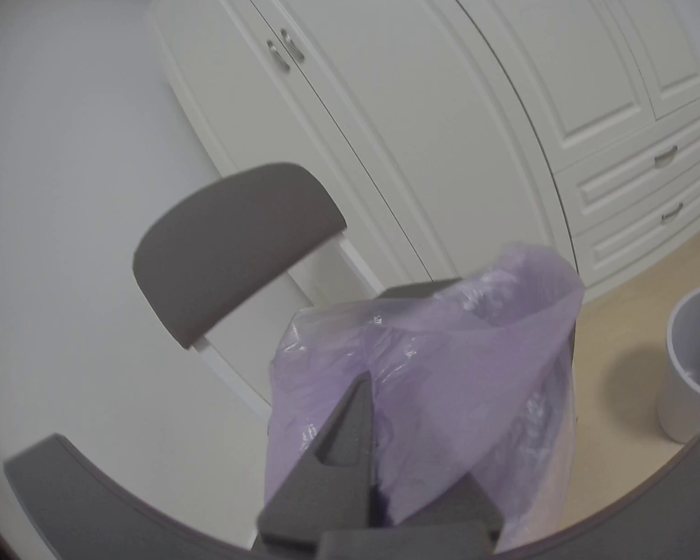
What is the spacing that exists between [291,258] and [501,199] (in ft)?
1.614

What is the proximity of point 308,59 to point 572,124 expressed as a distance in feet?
2.135

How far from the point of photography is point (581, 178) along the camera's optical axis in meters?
0.368

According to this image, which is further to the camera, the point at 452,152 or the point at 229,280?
the point at 452,152

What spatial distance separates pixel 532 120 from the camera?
0.352m

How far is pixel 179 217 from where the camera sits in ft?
1.103

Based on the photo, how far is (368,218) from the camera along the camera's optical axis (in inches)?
23.54

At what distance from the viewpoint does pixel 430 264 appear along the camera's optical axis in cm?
61.4

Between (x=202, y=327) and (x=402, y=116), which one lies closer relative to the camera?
(x=202, y=327)

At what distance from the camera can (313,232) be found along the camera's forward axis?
1.471 feet

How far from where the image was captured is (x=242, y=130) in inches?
22.24

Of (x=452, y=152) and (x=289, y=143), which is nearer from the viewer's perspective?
(x=452, y=152)

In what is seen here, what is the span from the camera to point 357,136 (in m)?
0.495

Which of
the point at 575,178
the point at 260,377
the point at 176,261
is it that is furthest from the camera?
the point at 260,377

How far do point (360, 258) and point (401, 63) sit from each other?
45.3 centimetres

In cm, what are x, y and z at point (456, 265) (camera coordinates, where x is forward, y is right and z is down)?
(59.3, 28.7, -3.5)

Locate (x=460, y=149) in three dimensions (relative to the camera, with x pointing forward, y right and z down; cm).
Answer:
(44.2, 24.4, -29.3)

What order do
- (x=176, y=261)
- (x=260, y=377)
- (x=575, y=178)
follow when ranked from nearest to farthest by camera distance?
(x=176, y=261) < (x=575, y=178) < (x=260, y=377)

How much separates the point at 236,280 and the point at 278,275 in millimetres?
74

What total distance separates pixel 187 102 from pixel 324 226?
26.61 inches

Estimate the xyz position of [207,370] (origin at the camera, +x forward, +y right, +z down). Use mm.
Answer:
(571, -382, 245)

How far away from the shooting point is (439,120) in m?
0.423

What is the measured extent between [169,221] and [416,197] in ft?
1.683
